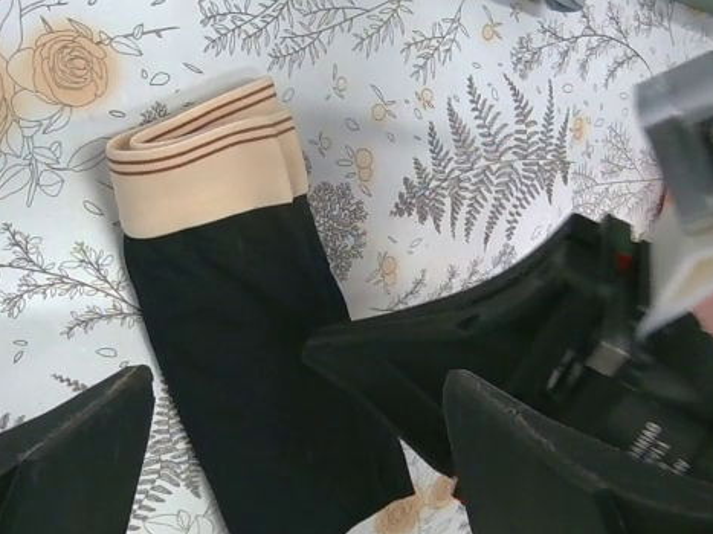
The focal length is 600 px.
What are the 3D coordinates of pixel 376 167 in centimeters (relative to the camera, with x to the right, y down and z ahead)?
(1.0, -5.0, 31.1)

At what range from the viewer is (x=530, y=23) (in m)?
0.36

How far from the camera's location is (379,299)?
0.33m

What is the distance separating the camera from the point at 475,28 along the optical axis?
1.106 feet

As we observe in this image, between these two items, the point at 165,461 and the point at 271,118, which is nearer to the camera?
the point at 271,118

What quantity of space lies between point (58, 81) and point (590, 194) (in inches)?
13.92

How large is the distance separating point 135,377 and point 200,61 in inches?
6.09

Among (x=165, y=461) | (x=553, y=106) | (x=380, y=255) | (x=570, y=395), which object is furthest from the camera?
(x=553, y=106)

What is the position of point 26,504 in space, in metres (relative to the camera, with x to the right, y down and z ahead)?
(-0.046, 0.033, 0.078)

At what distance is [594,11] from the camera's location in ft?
1.31

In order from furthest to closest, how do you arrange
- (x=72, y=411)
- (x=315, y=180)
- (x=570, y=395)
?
(x=315, y=180)
(x=570, y=395)
(x=72, y=411)

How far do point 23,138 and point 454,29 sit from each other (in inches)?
8.74

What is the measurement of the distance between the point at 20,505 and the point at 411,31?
0.940 ft

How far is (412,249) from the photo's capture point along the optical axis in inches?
13.30

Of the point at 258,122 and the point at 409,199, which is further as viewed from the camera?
the point at 409,199

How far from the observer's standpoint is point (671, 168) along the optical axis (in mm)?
167

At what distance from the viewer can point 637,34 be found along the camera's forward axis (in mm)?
436

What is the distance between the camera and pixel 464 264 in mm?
368

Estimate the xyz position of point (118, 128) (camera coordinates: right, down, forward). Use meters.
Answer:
(-0.091, -0.053, 0.226)

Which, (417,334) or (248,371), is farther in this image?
(248,371)

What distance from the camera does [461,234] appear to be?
361 millimetres

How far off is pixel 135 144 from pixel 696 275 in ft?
0.61
